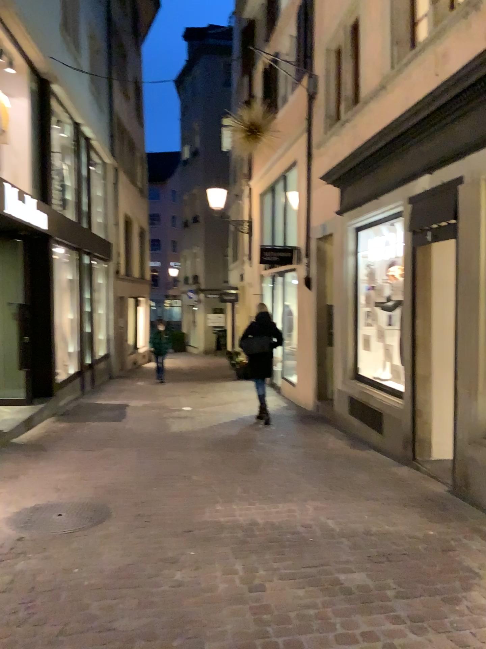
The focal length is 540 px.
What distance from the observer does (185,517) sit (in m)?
3.88

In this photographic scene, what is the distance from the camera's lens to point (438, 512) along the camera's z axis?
3857 mm

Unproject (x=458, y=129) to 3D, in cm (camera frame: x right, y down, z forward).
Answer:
(167, -145, 415)

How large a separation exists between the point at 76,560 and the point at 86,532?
0.43 metres

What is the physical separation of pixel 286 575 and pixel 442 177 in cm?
322

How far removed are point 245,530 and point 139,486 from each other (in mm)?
1307

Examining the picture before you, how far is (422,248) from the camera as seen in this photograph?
4.69 meters

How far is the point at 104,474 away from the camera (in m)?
4.90

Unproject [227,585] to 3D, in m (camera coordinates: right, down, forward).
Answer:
(-0.08, 1.42, 2.86)

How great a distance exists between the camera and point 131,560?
3.18 metres

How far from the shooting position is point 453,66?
13.3 feet

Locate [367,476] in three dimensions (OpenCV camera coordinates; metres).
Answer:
(1.10, 1.39, 4.72)

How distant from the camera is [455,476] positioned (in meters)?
4.18

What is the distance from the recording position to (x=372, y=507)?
13.1ft

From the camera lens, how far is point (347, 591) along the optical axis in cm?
277
